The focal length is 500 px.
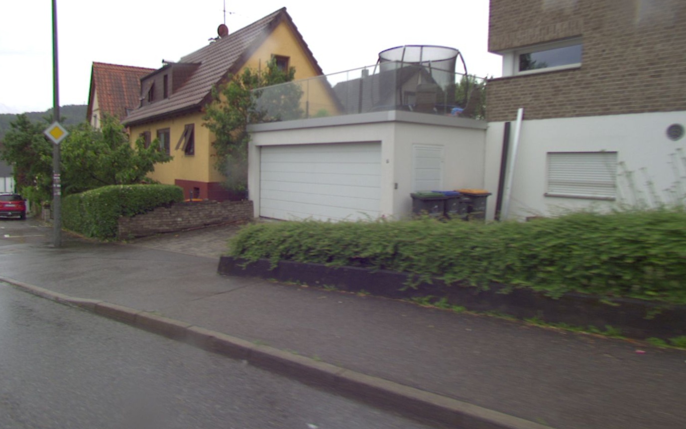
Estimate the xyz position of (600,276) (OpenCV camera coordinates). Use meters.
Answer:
(2.40, 0.56, 4.89)

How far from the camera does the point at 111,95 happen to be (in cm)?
3031

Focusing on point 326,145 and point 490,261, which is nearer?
point 490,261

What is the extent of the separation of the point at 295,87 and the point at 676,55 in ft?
32.2

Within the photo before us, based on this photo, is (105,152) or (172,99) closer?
(105,152)

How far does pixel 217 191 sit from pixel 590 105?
11.1 m

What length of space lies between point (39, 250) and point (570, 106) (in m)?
12.6

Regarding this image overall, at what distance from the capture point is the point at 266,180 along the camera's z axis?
14.6 meters

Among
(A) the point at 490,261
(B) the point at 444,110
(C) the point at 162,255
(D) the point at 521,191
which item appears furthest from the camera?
(B) the point at 444,110

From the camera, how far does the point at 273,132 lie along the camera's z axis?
45.4ft

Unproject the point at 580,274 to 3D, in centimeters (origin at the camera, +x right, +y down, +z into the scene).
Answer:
(227, 55, 501)

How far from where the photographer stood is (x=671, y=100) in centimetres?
973

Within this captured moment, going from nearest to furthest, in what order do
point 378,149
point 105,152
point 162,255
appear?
1. point 162,255
2. point 378,149
3. point 105,152

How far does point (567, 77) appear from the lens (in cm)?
1106

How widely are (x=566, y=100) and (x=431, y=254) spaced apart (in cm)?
715

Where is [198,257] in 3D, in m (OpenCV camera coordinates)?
(-2.91, 0.84, 9.82)

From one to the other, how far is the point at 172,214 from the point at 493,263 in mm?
9851

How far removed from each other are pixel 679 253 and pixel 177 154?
55.5 feet

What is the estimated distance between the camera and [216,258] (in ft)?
31.7

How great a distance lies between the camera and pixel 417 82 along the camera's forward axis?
1548 centimetres

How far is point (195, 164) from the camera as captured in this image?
56.1 feet

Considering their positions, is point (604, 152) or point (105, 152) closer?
point (604, 152)

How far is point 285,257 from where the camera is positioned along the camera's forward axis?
7.39 metres
